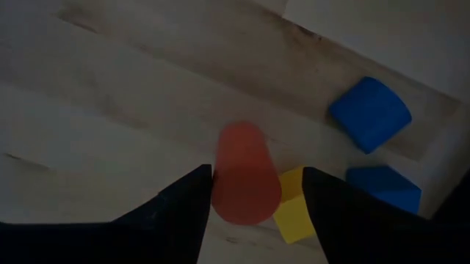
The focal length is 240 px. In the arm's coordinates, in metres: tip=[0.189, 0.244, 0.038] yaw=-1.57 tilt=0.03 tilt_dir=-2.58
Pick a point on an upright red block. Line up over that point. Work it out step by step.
Upright red block: at (244, 172)
Going straight down, the gripper lands at: (260, 174)
Gap right in the picture ≈ -0.007 m
Gap up in the picture ≈ 0.004 m
Picture right, in the arm's axes = (cos(yaw), sin(yaw)) = (cos(-1.57), sin(-1.57)) = (0.001, -1.000)
Picture up, in the arm's axes = (-sin(yaw), cos(yaw)) = (1.000, 0.001)
Move = gap right × picture right + gap up × picture up = -0.007 × (0.001, -1.000) + 0.004 × (1.000, 0.001) = (0.004, 0.007) m
Target = tip + move = (0.189, 0.244) + (0.004, 0.007) = (0.193, 0.251) m
Distance to move = √(0.004² + 0.007²) = 0.008 m
Lined up already (within 0.02 m)? 0.008 < 0.02, so yes
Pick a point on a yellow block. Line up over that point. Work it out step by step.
Yellow block: at (294, 209)
Going straight down, the gripper lands at: (260, 174)
Gap right in the picture ≈ 0.025 m
Gap up in the picture ≈ -0.038 m
Picture right, in the arm's axes = (cos(yaw), sin(yaw)) = (cos(-1.57), sin(-1.57)) = (0.001, -1.000)
Picture up, in the arm's axes = (-sin(yaw), cos(yaw)) = (1.000, 0.001)
Move = gap right × picture right + gap up × picture up = 0.025 × (0.001, -1.000) + (-0.038) × (1.000, 0.001) = (-0.038, -0.025) m
Target = tip + move = (0.189, 0.244) + (-0.038, -0.025) = (0.151, 0.219) m
Distance to move = √((-0.038)² + (-0.025)²) = 0.045 m
Lined up already (within 0.02 m)? 0.045 ≥ 0.02, so no
